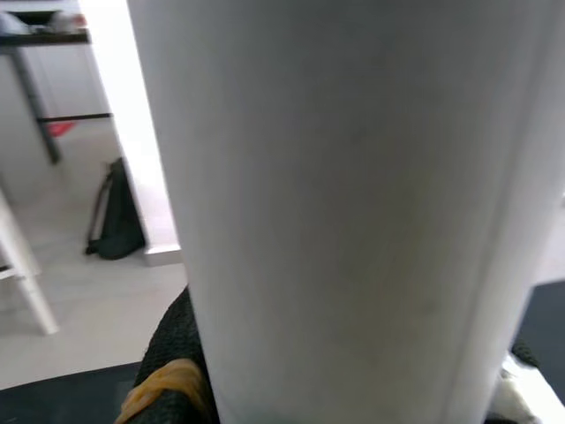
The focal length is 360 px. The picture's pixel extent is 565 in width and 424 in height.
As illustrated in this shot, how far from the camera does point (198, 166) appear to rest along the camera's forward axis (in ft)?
0.162

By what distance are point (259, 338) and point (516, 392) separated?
47 mm

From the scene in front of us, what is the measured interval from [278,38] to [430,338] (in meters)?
0.048

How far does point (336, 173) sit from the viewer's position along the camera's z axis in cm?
4.4

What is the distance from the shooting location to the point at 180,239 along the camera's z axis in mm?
61

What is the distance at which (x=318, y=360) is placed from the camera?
57 mm

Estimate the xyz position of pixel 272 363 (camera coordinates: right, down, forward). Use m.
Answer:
(-0.002, 0.025, 0.059)

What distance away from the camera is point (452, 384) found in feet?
0.203

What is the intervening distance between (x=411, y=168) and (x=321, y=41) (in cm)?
1.8

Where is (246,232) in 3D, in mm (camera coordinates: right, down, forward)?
(-5, 3, 50)

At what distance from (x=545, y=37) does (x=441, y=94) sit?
1.4 centimetres

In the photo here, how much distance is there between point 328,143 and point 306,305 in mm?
24

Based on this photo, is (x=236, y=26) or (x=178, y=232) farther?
(x=178, y=232)

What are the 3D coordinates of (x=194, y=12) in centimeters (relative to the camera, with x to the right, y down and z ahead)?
(-1.0, -2.3, 4.2)

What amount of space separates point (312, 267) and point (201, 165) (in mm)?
21

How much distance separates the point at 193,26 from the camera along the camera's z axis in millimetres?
42

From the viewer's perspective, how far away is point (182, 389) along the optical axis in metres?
0.061

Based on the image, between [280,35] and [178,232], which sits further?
[178,232]

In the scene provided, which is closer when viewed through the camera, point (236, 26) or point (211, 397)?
point (236, 26)

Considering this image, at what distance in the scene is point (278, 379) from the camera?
60 millimetres

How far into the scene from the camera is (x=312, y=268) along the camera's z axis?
0.163ft
